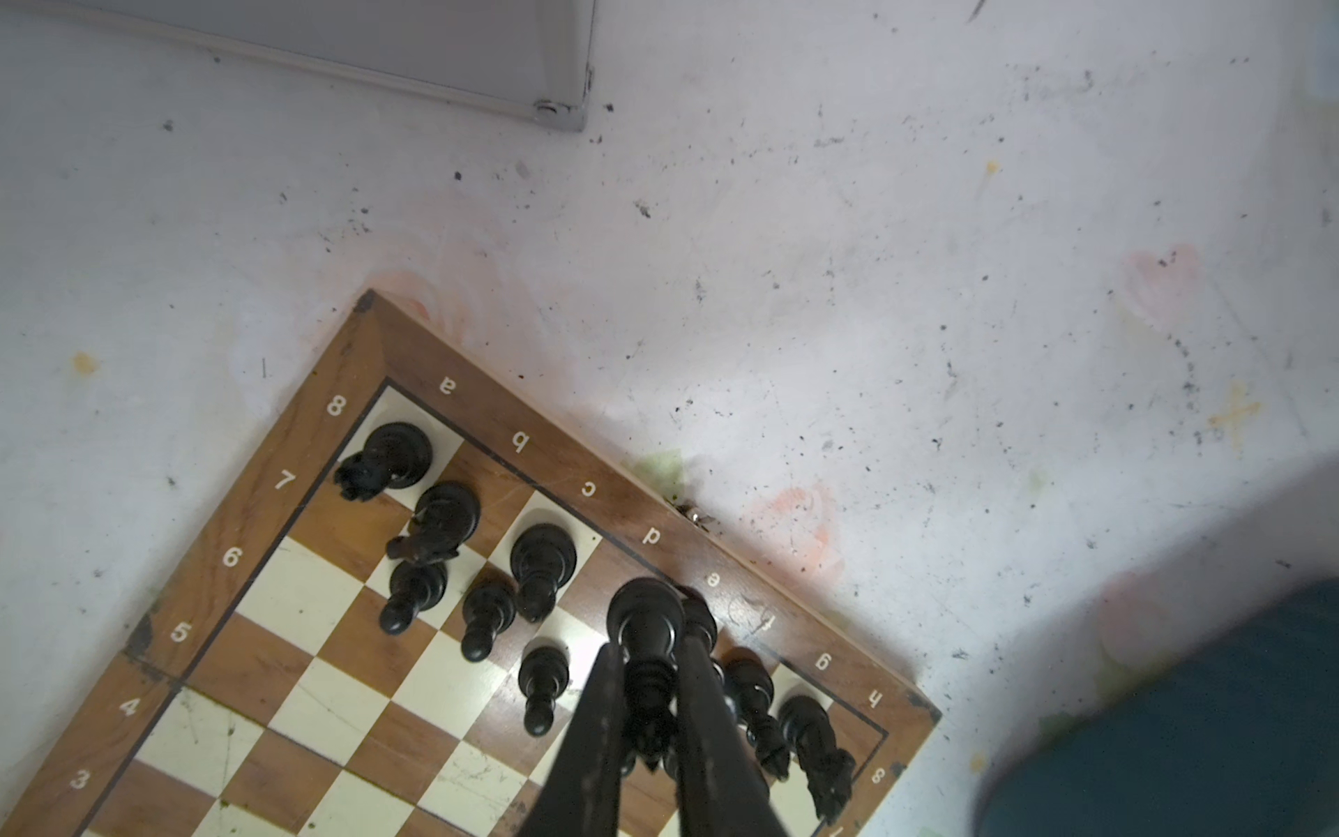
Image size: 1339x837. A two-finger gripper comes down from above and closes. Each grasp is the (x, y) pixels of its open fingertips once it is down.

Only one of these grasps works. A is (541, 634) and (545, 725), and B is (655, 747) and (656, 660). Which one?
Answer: A

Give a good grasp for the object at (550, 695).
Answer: [[508, 736], [572, 625]]

